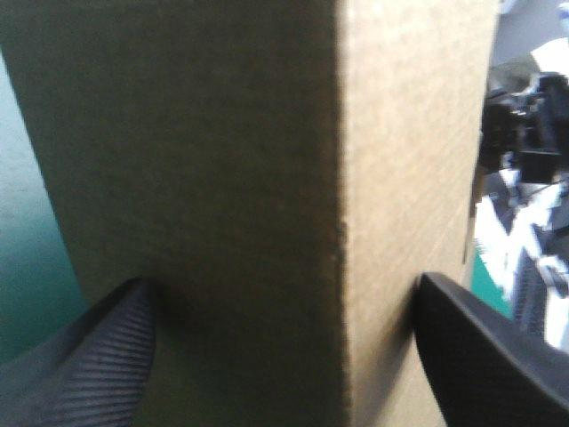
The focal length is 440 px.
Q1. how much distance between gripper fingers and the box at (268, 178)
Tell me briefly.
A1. The box at (268, 178) is located 5cm from the end effector's fingertips.

